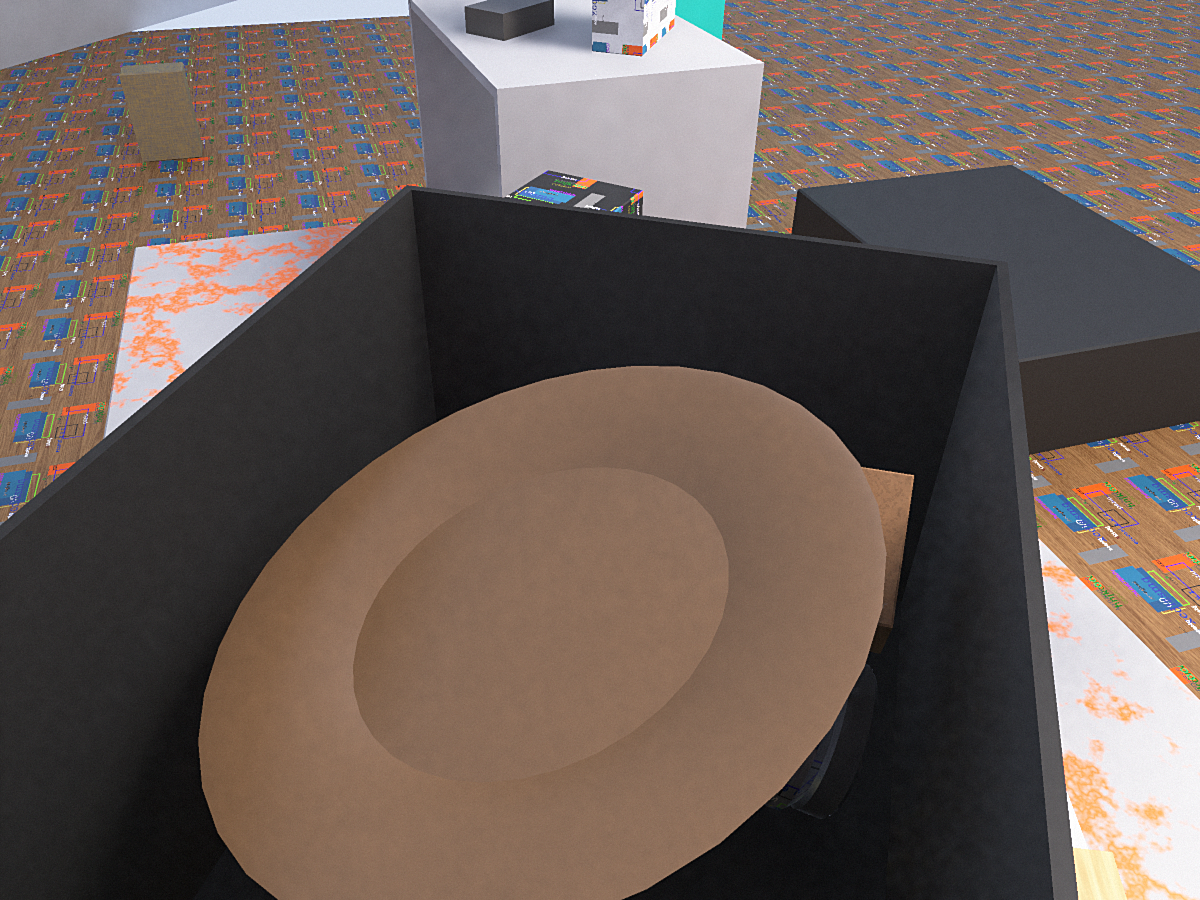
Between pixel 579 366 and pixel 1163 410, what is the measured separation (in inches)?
66.66

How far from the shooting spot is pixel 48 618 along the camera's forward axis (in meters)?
0.31

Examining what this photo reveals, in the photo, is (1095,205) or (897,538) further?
(1095,205)

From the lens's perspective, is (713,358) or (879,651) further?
(713,358)

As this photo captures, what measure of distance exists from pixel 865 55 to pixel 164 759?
13.833 ft

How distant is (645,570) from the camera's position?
330 millimetres

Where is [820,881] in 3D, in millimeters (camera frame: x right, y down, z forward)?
(98, 192, 432)

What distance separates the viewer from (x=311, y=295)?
42.7 cm

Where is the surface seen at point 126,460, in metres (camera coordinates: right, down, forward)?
(-0.162, 0.004, 0.331)

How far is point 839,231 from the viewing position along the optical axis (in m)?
2.10

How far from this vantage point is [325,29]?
4.22m

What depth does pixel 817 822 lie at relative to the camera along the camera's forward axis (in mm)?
455

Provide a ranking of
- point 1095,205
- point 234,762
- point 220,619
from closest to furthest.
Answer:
point 234,762 < point 220,619 < point 1095,205

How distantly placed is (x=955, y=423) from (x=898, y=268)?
0.09 m

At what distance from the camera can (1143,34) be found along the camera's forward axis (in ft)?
14.24

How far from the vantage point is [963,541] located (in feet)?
1.29

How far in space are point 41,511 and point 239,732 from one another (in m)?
0.09
